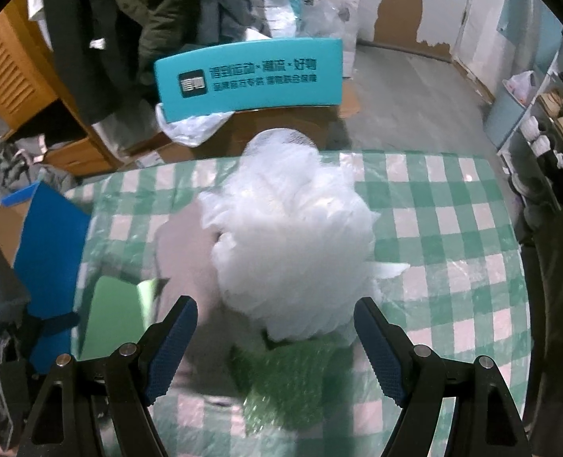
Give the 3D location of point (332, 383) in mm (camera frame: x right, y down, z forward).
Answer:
(50, 151, 202)

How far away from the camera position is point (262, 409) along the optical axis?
0.162 m

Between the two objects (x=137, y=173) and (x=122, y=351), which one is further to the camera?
(x=137, y=173)

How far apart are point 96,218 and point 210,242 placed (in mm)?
218

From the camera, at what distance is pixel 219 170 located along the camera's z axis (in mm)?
288

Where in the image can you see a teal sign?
(250, 79)

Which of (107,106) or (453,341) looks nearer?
(453,341)

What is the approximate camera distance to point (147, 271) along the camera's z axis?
0.255 meters

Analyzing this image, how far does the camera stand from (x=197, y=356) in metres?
0.140

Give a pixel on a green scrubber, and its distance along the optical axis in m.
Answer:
(286, 381), 0.164 m

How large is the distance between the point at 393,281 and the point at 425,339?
0.075 metres

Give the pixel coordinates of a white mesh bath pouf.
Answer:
(289, 249)

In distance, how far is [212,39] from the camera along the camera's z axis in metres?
0.351

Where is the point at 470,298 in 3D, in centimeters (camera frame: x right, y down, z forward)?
(21.9, 7.9, 21.3)

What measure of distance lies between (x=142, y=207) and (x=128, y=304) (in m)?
0.125

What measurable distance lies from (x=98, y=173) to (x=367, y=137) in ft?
3.485

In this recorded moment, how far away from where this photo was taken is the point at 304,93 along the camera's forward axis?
404 millimetres

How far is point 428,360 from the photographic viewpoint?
2.48 inches

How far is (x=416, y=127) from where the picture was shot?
814 mm
